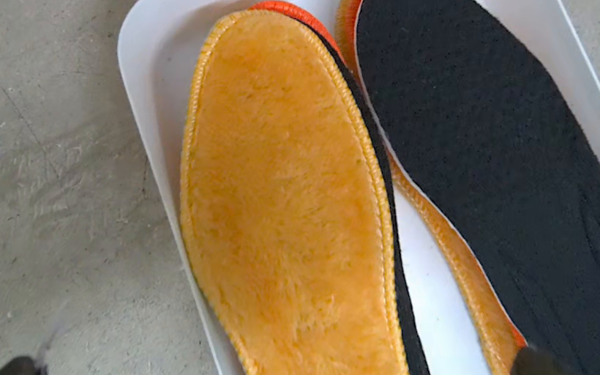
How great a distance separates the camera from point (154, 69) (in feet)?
0.745

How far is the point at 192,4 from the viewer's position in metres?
0.207

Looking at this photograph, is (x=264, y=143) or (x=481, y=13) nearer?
(x=264, y=143)

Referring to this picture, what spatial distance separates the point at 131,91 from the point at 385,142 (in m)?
0.107

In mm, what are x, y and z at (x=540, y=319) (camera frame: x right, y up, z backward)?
(99, -49, -217)

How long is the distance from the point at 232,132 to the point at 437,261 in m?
0.115

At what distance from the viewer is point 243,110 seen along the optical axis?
0.194 metres

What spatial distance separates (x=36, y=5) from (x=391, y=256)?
195 mm

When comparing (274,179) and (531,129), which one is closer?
(274,179)

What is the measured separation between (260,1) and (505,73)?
0.389 feet

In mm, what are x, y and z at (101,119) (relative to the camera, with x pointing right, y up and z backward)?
(-93, 31, -225)

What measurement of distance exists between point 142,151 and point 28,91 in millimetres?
59

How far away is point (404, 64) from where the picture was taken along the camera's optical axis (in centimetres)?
21.3

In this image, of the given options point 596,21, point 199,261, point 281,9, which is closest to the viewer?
point 199,261

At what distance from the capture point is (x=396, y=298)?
20.2 cm

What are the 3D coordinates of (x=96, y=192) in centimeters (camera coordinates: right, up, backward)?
(-9.3, -0.1, -22.4)

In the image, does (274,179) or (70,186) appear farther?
(70,186)

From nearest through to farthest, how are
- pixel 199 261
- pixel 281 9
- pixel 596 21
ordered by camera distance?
pixel 199 261 → pixel 281 9 → pixel 596 21

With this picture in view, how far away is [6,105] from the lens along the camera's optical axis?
0.722 feet

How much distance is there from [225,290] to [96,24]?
13.5 cm

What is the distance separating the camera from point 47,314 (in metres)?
0.219

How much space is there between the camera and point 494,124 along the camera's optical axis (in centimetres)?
21.8

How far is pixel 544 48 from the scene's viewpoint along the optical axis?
0.233 m
